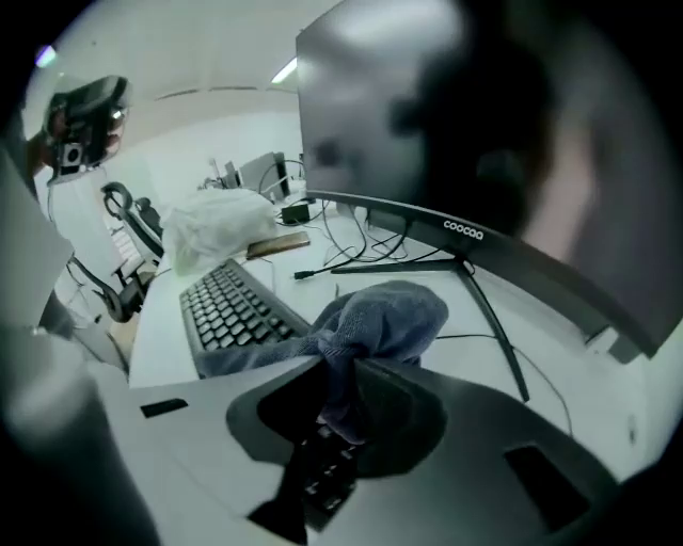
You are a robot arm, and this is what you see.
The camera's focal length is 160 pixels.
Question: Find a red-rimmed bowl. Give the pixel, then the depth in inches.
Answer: Can't see any red-rimmed bowl.

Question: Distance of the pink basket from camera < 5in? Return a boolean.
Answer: Pink basket not visible.

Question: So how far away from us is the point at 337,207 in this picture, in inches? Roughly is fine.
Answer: 18

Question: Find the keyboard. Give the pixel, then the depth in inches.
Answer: 228,305, 8in

